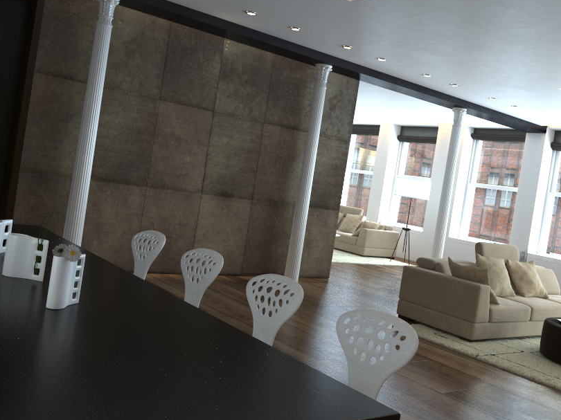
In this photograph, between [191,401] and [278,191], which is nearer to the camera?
[191,401]

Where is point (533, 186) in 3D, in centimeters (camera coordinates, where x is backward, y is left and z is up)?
(-1119, -467, 43)

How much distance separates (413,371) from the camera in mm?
4745

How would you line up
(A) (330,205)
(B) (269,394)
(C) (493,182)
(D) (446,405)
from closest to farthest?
(B) (269,394) → (D) (446,405) → (A) (330,205) → (C) (493,182)

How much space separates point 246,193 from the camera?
310 inches

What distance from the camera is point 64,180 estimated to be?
649 cm

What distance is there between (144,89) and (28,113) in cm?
127

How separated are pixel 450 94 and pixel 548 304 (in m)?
3.72

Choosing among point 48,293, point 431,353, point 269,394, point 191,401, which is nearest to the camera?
point 191,401

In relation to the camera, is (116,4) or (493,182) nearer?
(116,4)

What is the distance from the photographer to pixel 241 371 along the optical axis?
1817mm

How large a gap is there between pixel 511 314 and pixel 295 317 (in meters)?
2.25

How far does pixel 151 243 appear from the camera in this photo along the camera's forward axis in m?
4.07

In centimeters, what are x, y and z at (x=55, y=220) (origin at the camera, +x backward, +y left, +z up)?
(-649, 235, -11)

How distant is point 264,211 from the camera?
26.5ft

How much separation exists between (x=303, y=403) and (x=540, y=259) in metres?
10.4

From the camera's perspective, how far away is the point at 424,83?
872cm

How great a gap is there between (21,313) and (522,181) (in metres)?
10.8

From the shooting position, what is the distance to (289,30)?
22.6 ft

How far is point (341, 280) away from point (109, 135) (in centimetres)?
396

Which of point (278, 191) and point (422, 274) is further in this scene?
point (278, 191)

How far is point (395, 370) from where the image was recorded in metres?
2.33

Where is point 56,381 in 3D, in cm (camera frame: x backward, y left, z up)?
(-154, 55, -42)
